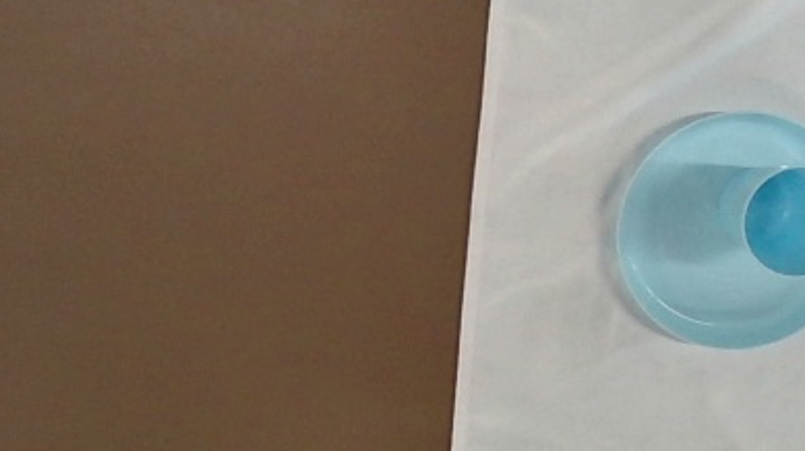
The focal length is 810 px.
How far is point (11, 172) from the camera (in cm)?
63.7
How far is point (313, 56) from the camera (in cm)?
61.4
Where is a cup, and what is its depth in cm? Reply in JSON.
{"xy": [803, 220], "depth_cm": 58.1}
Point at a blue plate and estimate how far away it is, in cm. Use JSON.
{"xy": [675, 267], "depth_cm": 62.6}
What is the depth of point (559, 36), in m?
0.605
